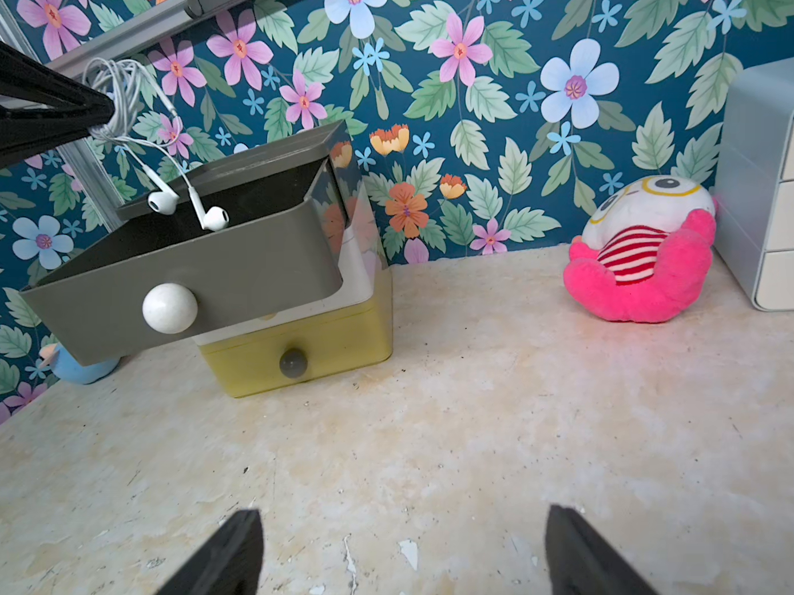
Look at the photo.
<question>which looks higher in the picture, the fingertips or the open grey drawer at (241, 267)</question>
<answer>The open grey drawer at (241, 267) is higher in the picture.</answer>
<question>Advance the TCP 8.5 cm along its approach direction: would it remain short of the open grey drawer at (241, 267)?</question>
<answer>yes</answer>
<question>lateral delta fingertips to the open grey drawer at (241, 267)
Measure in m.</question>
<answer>Estimate: 0.096 m left.</answer>
